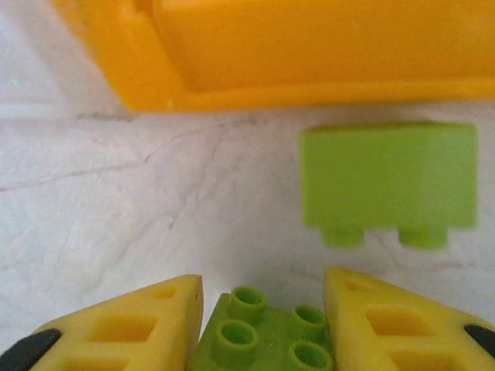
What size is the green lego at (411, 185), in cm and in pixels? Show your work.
Actual size: about 3.1 cm
Endpoints: (302, 185), (476, 185)
Size in the image = 476 - 302 = 174 px
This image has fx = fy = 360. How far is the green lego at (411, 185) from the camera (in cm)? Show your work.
Distance = focal length * actual size / size in the image = 360 * 3.1 / 174 = 6.4 cm
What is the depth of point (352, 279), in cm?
8.1
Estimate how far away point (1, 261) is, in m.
0.13
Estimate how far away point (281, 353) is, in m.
0.08
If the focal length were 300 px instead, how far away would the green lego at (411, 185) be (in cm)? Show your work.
Distance = focal length * actual size / size in the image = 300 * 3.1 / 174 = 5.3 cm
